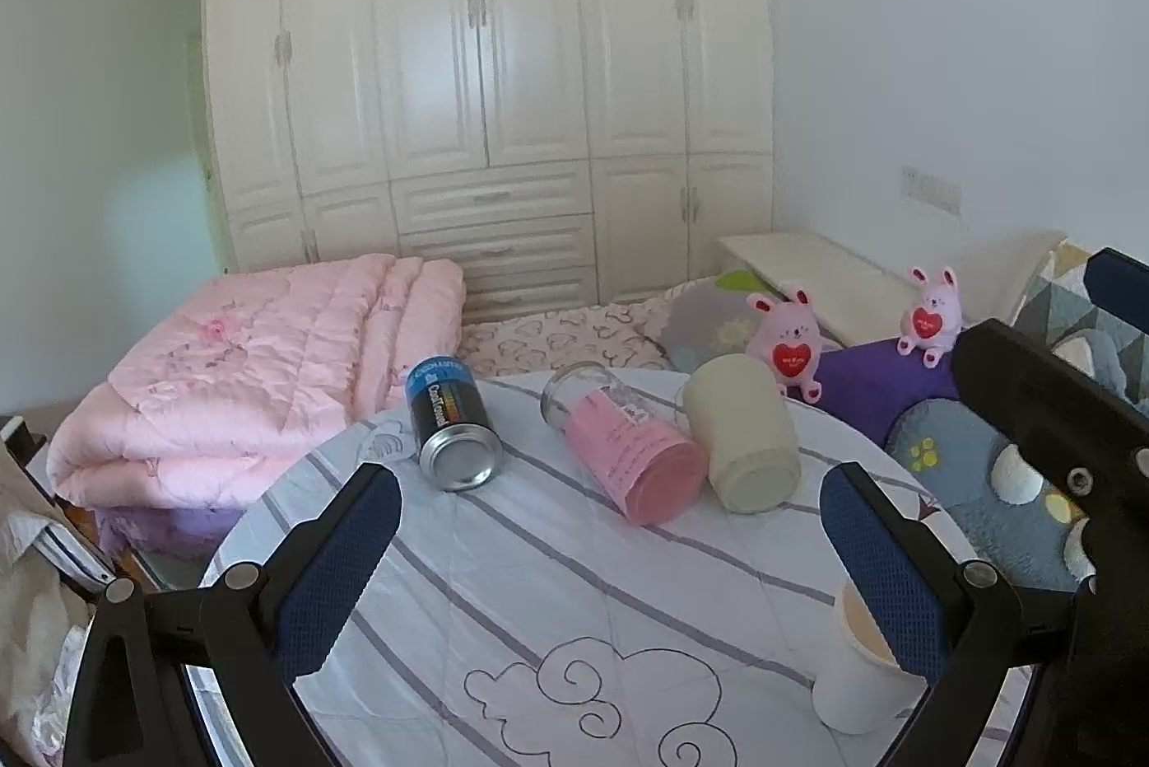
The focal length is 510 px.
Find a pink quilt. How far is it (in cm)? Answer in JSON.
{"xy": [268, 363], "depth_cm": 85.8}
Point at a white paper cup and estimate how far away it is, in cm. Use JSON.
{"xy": [862, 687], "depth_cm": 15.0}
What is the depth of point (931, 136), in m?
1.09
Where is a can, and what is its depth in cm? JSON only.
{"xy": [460, 449], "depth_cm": 33.9}
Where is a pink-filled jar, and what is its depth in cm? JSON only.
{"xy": [643, 460], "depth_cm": 30.3}
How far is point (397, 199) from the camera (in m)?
1.80
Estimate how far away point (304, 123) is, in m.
1.60
